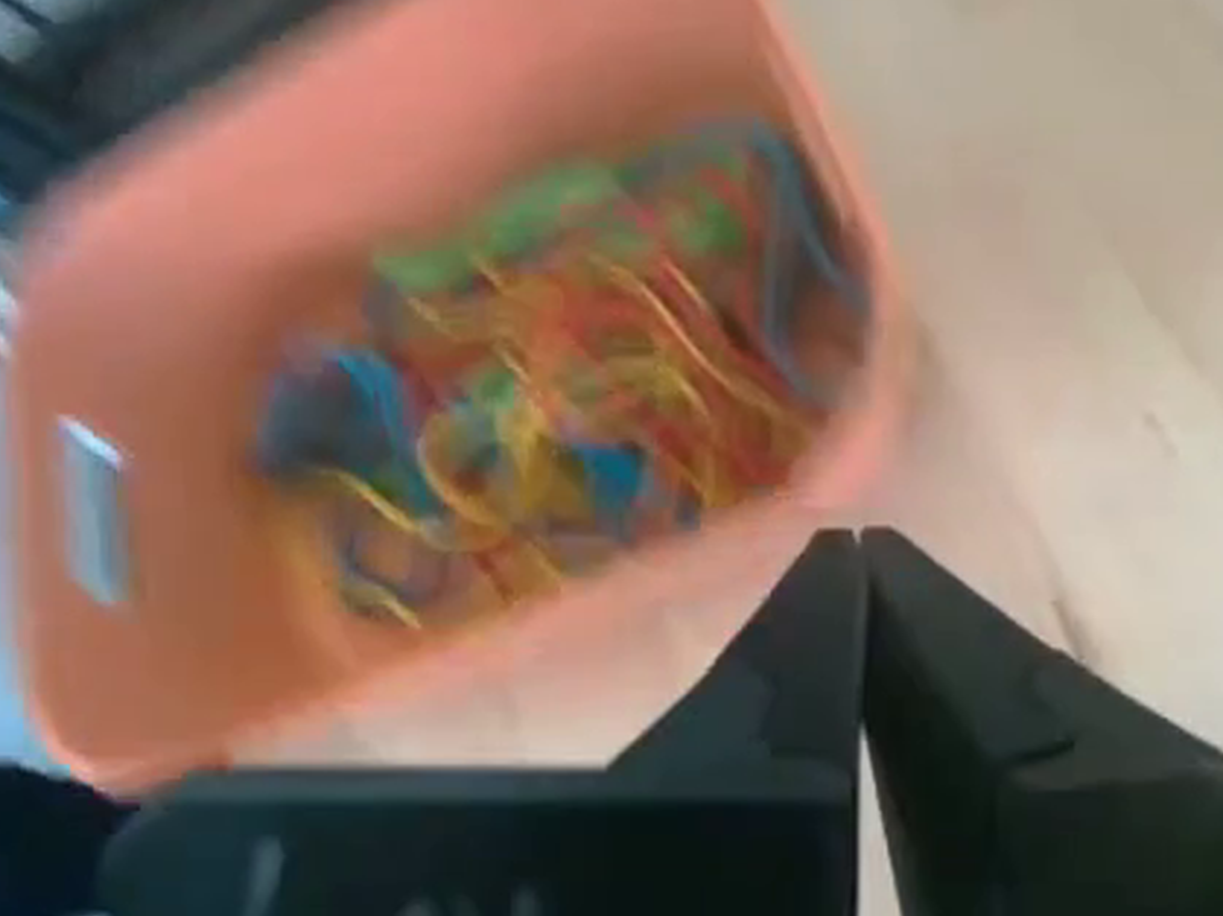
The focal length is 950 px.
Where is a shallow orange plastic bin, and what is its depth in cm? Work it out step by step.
Position in the image: (576, 33)
Edge pixels: (284, 46), (532, 654)
Apparent size = sqrt((532 - 284)^2 + (654 - 46)^2) = 657 px
Real size: about 15.2 cm
Distance = focal length * real size / apparent size = 950 * 15.2 / 657 = 22.0 cm
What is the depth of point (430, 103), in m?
0.238
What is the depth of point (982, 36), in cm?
25.2
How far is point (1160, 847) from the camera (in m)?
0.040
